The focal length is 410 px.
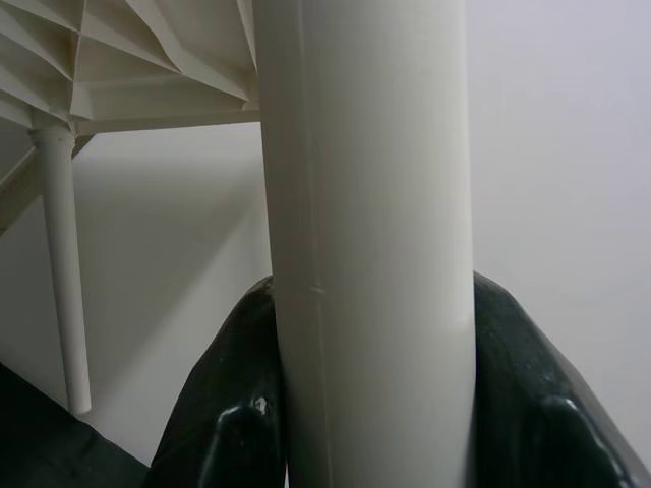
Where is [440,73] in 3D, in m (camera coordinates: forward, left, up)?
(0.059, -0.017, 0.024)

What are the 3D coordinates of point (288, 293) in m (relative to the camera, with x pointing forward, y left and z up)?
(0.063, 0.006, -0.008)

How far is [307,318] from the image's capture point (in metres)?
0.061

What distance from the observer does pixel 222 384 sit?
2.39 inches

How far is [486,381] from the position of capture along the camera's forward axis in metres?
0.064

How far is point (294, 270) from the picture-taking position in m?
0.062

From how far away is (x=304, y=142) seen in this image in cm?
6.0

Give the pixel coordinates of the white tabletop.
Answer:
(154, 61)

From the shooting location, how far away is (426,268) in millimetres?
60

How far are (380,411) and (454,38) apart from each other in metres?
0.056

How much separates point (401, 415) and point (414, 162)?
0.037m

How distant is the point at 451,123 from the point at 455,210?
0.013m

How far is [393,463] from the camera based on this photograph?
0.200ft

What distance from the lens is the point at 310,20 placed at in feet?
0.189
